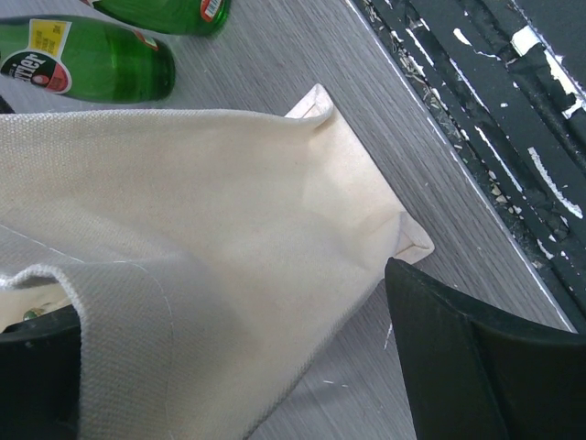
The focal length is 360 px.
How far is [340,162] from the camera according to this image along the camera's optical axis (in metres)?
0.27

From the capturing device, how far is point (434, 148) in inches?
9.53

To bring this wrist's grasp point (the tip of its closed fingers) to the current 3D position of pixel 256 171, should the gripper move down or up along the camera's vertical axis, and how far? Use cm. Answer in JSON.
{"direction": "up", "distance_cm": 4.7}

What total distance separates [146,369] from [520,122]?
23.3 centimetres

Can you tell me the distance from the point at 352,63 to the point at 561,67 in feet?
0.41

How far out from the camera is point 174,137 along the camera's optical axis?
164mm

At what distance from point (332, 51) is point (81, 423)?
0.858 feet

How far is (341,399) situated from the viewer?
335 mm

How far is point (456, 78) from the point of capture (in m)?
0.23

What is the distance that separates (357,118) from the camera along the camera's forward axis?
0.867 ft

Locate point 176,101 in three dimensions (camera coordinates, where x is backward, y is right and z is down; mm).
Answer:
(-353, -116, -119)

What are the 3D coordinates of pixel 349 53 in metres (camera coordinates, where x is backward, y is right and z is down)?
(-0.256, 0.040, -0.120)

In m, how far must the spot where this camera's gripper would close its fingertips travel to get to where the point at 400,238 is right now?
0.14

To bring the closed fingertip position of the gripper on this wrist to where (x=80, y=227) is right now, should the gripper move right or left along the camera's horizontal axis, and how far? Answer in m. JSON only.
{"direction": "left", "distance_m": 0.069}

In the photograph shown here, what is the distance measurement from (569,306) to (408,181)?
0.13m

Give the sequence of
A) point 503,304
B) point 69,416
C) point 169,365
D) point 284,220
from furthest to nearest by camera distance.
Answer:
point 503,304, point 284,220, point 169,365, point 69,416

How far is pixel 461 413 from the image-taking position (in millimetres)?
84

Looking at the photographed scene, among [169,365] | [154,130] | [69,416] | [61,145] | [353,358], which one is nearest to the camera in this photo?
[69,416]

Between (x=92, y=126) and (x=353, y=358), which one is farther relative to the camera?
(x=353, y=358)

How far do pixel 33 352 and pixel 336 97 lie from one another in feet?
0.82

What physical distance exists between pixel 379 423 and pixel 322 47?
1.045 ft

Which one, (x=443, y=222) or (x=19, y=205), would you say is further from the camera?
(x=443, y=222)

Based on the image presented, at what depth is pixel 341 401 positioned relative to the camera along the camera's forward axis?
334 millimetres

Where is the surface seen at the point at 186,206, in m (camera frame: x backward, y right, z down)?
(-0.167, -0.050, -0.007)

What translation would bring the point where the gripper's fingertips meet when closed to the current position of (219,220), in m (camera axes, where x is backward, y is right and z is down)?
(-0.028, -0.034, -0.018)

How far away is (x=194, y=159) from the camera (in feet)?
0.58

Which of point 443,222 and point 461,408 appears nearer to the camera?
point 461,408
